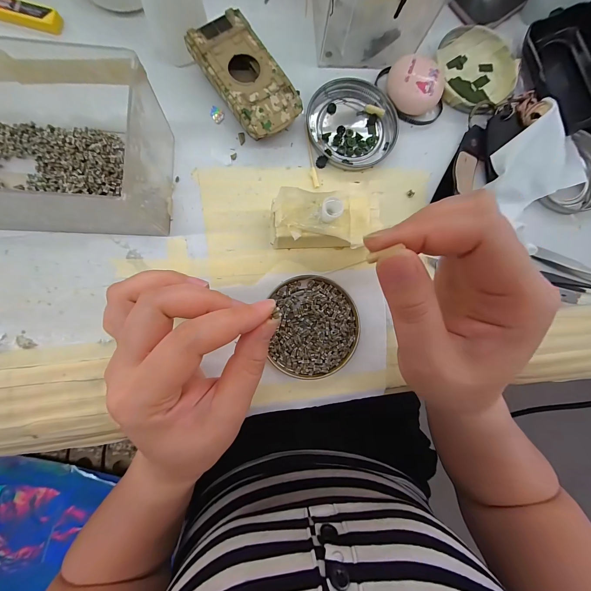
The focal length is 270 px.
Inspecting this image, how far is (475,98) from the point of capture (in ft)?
0.826

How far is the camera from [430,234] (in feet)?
0.342

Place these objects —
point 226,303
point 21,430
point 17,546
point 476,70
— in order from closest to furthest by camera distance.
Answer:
point 226,303
point 21,430
point 476,70
point 17,546

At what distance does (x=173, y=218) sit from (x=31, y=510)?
554 millimetres

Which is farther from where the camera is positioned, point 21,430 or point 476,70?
point 476,70

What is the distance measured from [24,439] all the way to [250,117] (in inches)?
11.27

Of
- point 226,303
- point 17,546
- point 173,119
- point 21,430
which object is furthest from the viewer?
point 17,546

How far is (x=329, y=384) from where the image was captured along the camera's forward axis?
218 millimetres

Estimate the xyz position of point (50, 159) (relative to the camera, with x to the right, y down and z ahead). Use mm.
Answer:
(-187, -104, 203)

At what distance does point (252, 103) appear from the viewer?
20.6cm

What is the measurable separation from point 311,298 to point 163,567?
0.836 ft

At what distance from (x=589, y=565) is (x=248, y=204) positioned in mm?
379

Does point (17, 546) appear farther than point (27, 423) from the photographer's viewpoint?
Yes

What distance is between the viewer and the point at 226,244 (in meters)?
0.217

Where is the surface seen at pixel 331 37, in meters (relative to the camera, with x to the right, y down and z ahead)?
(0.032, -0.224, 0.232)

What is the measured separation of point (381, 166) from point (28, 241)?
292 mm

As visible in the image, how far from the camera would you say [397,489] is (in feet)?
0.898

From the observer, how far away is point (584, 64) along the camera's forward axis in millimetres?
243

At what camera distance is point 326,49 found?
0.237 metres

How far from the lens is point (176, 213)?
216 millimetres

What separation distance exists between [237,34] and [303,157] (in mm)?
102

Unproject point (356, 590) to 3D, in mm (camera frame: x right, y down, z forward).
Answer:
(37, 176, 159)

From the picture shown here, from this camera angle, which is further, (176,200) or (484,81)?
(484,81)
